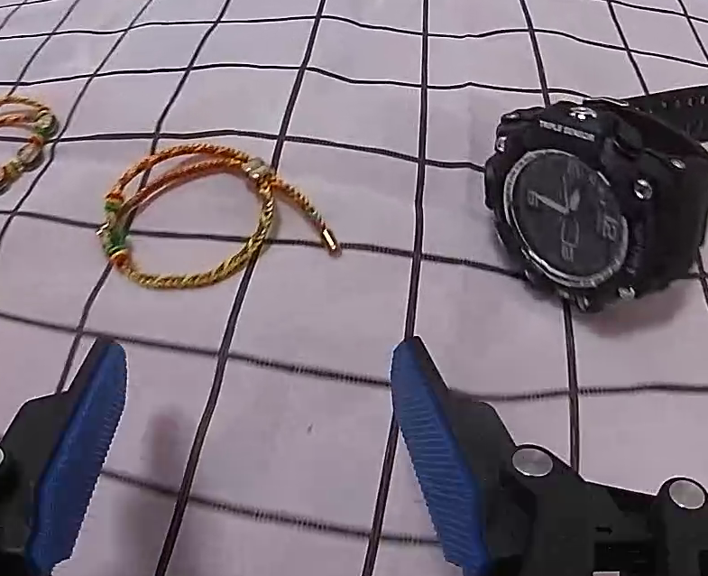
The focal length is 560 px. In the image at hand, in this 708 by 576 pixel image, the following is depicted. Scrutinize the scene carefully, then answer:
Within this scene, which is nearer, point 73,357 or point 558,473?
point 558,473

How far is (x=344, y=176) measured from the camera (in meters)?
0.176

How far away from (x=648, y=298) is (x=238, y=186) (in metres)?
0.133

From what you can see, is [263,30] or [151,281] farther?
[263,30]

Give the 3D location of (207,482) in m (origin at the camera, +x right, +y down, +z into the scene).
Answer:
(-0.034, 0.049, 0.128)

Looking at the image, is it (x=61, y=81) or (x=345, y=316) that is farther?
(x=61, y=81)

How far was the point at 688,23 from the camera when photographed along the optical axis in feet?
0.728

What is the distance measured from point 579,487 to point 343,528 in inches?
2.51

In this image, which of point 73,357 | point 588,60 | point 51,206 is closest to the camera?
point 73,357

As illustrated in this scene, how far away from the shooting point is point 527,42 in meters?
0.210

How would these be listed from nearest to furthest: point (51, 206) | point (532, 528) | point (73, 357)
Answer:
1. point (532, 528)
2. point (73, 357)
3. point (51, 206)

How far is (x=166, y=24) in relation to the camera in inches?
9.00

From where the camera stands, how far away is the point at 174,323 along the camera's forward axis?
151 mm

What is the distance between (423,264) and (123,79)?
5.87 inches

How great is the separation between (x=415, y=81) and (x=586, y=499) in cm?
16.6

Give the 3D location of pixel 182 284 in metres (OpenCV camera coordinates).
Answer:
(-0.050, 0.000, 0.156)

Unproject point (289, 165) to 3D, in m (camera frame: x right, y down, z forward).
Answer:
(-0.021, -0.040, 0.178)

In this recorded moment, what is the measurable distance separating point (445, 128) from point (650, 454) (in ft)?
0.410

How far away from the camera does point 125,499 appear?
12.5 cm

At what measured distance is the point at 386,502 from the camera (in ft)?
0.413

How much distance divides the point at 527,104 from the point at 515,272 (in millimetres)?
72

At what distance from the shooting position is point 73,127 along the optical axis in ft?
0.636

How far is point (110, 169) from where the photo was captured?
0.595ft
